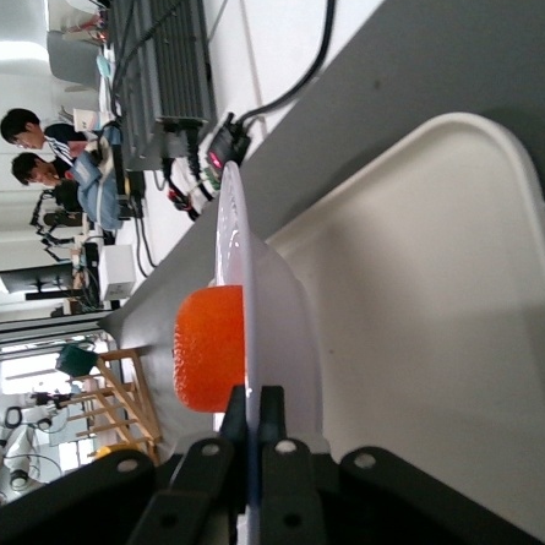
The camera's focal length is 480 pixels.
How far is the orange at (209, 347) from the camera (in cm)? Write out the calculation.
Physical size ≈ 5.7 cm
Endpoints: (209, 288), (209, 412)
Size in pixels = 412 - 288 = 124 px
Depth = focal length · physical size / size in pixels = 480 · 5.7 / 124 = 22.1 cm
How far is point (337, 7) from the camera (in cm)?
26.6
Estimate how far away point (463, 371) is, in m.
0.192
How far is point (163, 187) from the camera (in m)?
0.740
